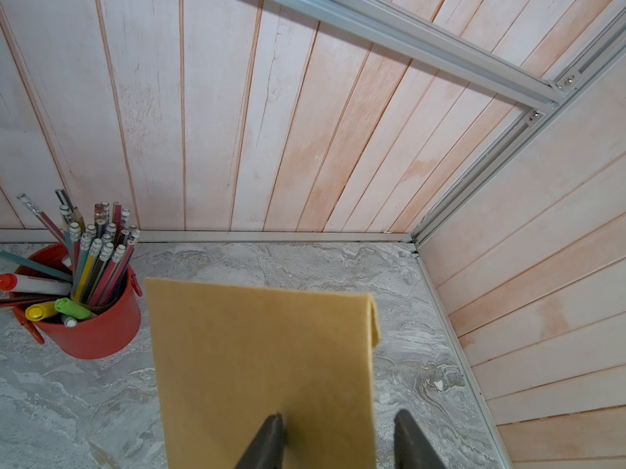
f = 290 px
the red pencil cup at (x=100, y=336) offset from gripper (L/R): 26 cm to the left
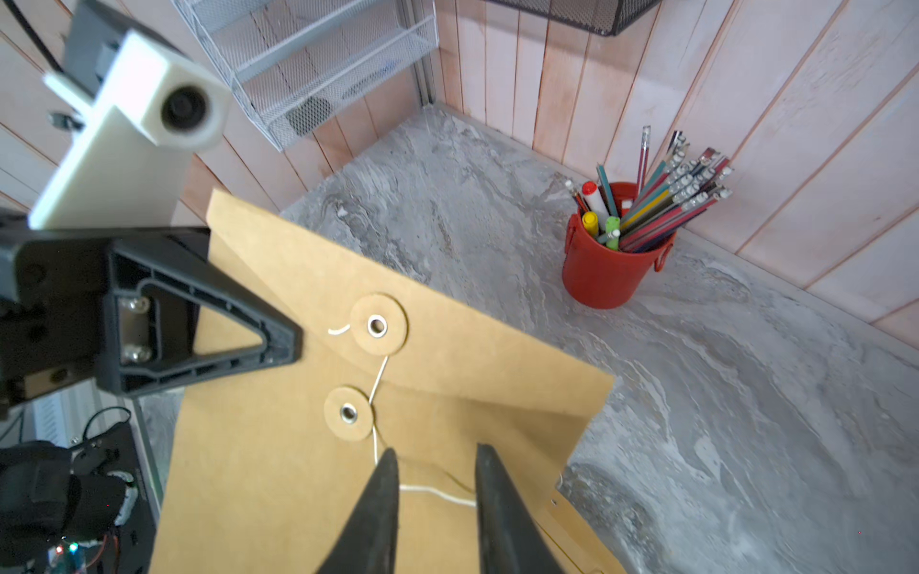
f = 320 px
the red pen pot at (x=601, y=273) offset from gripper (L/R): 18 cm to the right
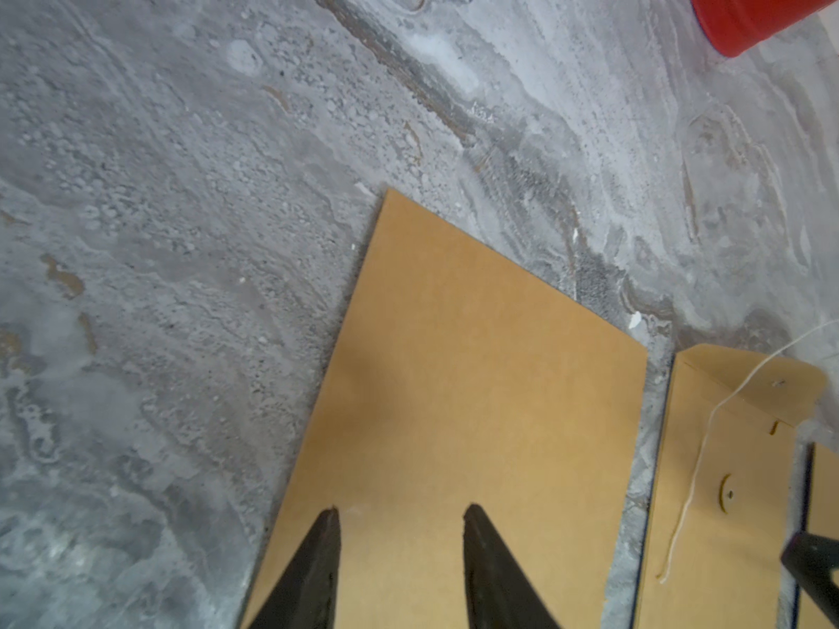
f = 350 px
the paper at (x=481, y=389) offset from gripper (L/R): 3 cm to the right
